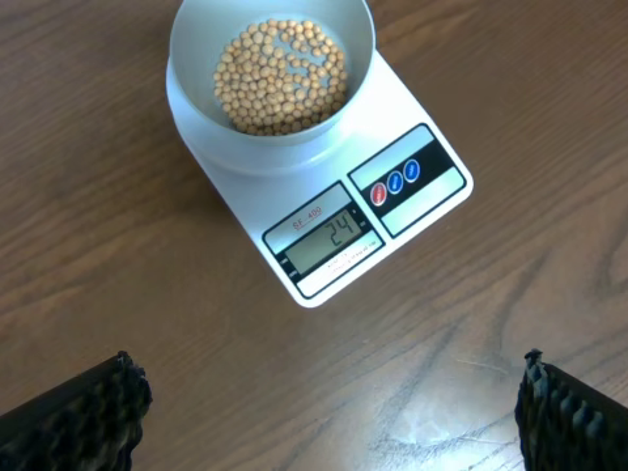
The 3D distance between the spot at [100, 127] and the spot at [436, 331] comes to 29.7 centimeters.
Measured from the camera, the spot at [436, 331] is 29.7 centimeters away.
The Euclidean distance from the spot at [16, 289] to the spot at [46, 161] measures 9.9 centimeters.
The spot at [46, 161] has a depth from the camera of 33.5 centimeters.
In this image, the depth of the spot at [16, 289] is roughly 32.1 centimeters.
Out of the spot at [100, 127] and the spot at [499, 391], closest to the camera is the spot at [499, 391].
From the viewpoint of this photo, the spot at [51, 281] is 32.0 centimeters away.
